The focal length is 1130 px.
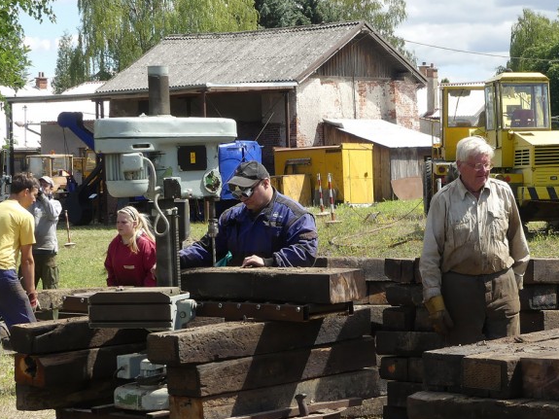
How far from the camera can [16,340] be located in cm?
724

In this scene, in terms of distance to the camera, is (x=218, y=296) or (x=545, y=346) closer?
(x=545, y=346)

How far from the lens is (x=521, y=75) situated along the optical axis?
801 inches

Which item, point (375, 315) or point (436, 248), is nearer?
point (436, 248)

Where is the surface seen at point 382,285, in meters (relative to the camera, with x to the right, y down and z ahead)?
(0.79, 0.58, 8.65)

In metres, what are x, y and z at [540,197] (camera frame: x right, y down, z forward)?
(4.56, -0.21, 19.56)

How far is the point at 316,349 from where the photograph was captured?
677 cm

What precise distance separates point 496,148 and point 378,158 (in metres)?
15.6

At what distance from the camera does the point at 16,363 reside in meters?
7.36

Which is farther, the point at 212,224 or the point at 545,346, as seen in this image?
the point at 212,224

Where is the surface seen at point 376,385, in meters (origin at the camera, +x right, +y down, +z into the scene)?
(0.62, 1.12, 7.12)

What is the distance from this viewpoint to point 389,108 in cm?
4053

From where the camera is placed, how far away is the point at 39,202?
1392cm

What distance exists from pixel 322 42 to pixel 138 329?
104 feet

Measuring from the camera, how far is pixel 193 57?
40.5 meters

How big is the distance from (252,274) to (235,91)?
2885 cm

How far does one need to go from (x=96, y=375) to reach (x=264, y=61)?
3156cm

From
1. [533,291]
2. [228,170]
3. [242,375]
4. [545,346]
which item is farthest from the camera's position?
[228,170]

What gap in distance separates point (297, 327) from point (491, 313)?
1.14 m

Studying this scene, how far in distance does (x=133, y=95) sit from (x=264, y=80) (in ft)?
14.3

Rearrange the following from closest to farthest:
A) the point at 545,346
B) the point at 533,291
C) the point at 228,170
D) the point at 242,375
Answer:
the point at 545,346 < the point at 242,375 < the point at 533,291 < the point at 228,170

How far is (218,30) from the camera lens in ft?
163

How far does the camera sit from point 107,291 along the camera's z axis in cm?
708
